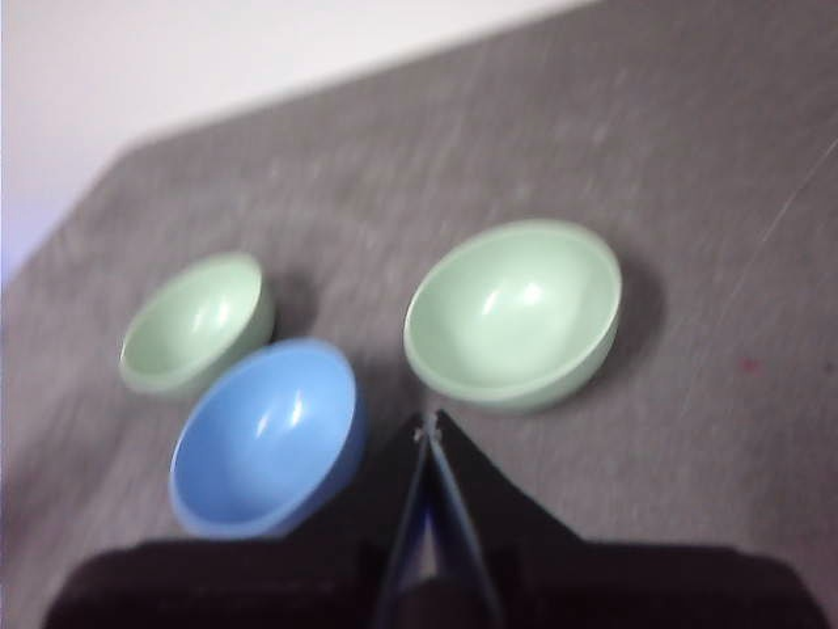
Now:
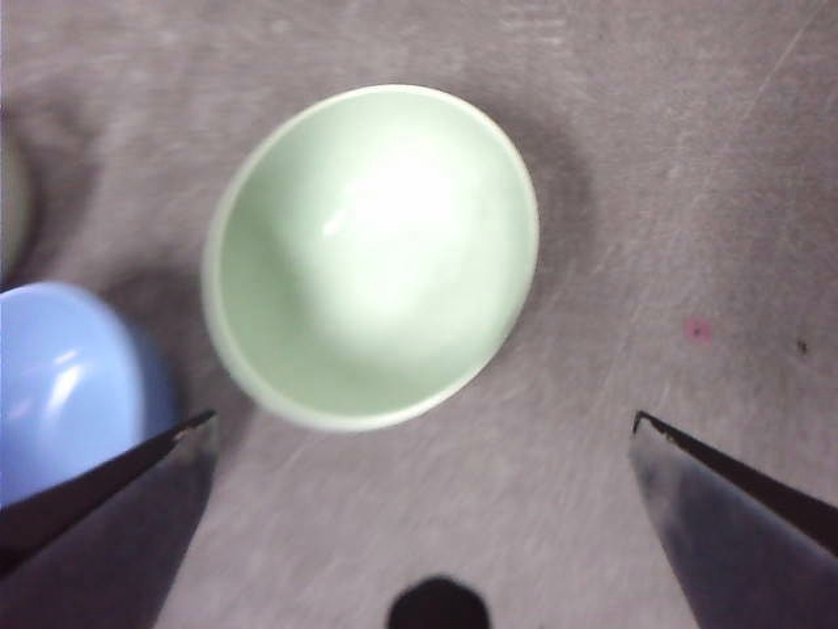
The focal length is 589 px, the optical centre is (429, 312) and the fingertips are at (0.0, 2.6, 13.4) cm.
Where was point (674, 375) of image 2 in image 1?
[735, 394]
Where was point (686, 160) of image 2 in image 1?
[726, 270]
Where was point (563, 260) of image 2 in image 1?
[645, 333]
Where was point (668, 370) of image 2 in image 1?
[730, 391]
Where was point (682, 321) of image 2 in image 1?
[737, 361]
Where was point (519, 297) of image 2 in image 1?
[607, 334]
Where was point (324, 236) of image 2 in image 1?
[475, 323]
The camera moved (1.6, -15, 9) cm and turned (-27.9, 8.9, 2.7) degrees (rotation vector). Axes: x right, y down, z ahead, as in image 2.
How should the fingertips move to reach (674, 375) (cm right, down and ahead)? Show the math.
Match in image 1: (735, 394)
Lens distortion: small
With the camera's turn undone = (735, 394) rotated by (27.9, -8.9, -2.7) degrees = (636, 89)
Parallax in y = 89 − 375 = -286 px
Pixels from centre = 89 − 312 = -223 px
Depth = (focal length × move down − pixels from centre × move ahead) ÷ parallax = (589 × (-15) − (-223) × 9) ÷ (-286) = (-8835 − (-2007)) ÷ (-286) = -6828 ÷ (-286) = 23.9 cm
Right of the camera = (x − centre x) × depth ÷ focal length = (674 − 429) × 23.9 ÷ 589 = 9.9 cm
Down from the camera = (y − centre y) × depth ÷ focal length = (375 − 312) × 23.9 ÷ 589 = 2.6 cm
From the fingertips = (right, down, depth) − fingertips = (9.9, 2.6, 23.9) − (0.0, 2.6, 13.4) = (9.9, 0.0, 10.5) cm
Would closing now pinch that exact spot? no
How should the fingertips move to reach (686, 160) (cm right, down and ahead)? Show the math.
Match in image 1: (726, 270)
Lens distortion: small
With the camera's turn undone = (726, 270) rotated by (27.9, -8.9, -2.7) degrees = (648, -56)
Parallax in y = -56 − 160 = -216 px
Pixels from centre = -56 − 312 = -368 px
Depth = (focal length × move down − pixels from centre × move ahead) ÷ parallax = (589 × (-15) − (-368) × 9) ÷ (-216) = (-8835 − (-3312)) ÷ (-216) = -5523 ÷ (-216) = 25.6 cm
Right of the camera = (x − centre x) × depth ÷ focal length = (686 − 429) × 25.6 ÷ 589 = 11.2 cm
Down from the camera = (y − centre y) × depth ÷ focal length = (160 − 312) × 25.6 ÷ 589 = -6.6 cm
From the fingertips = (right, down, depth) − fingertips = (11.2, -6.6, 25.6) − (0.0, 2.6, 13.4) = (11.2, -9.2, 12.2) cm
Would closing now pinch that exact spot? no
